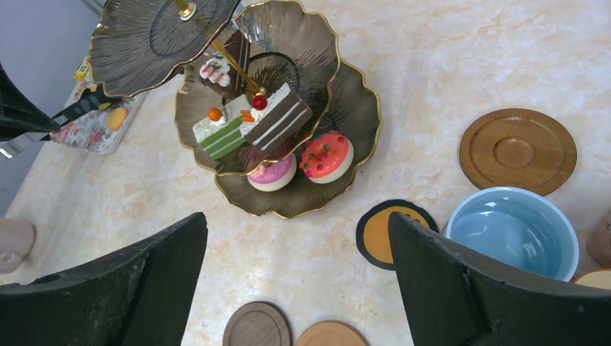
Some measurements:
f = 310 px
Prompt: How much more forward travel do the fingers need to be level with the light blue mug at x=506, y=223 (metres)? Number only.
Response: 0.084

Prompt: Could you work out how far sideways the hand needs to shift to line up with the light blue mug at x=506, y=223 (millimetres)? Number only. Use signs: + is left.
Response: -207

